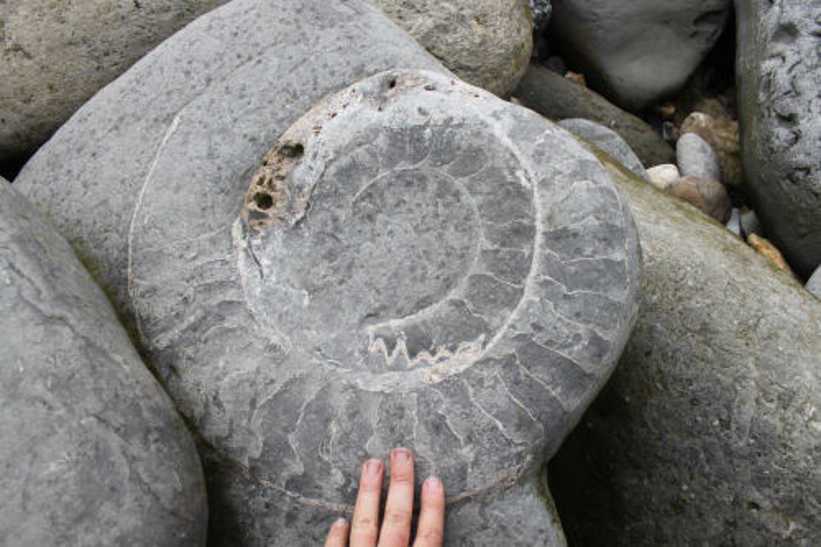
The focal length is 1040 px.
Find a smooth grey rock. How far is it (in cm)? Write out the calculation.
Location: (591, 109)
Endpoints: (522, 79), (674, 155)
Size in the image = √((674 - 522)² + (155 - 79)²) = 170 px
Actual size ≈ 11.5 cm
Depth = focal length · actual size / size in the image = 1040 · 11.5 / 170 = 70.4 cm
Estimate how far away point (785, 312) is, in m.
0.47
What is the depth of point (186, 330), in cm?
41.2
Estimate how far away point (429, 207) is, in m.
0.41
